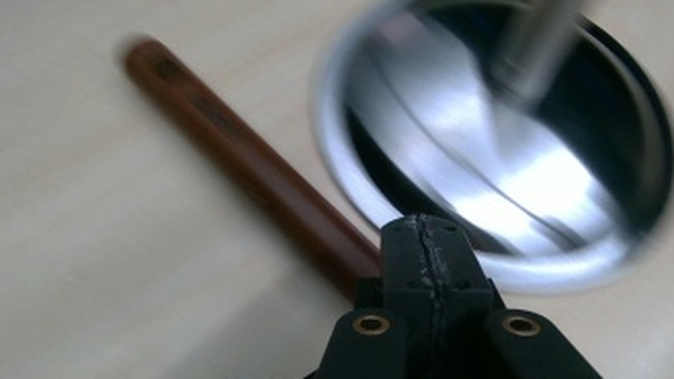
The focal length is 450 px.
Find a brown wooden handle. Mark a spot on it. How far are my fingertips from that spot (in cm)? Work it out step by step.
Where the fingertips would meet: pixel (417, 255), depth ≈ 11.4 cm
Brown wooden handle: pixel (339, 248), depth ≈ 14.1 cm
Ahead = object depth - fingertip depth = 14.1 - 11.4 = 2.7 cm
Right of the fingertips ≈ -2.2 cm
Down from the fingertips ≈ 0.0 cm
Total distance = √(ahead² + right² + down²) = √(2.7² + (-2.2)² + 0.0²) = 3.5 cm
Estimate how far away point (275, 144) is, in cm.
16.4
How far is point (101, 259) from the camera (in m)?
0.14
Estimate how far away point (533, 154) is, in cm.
17.2
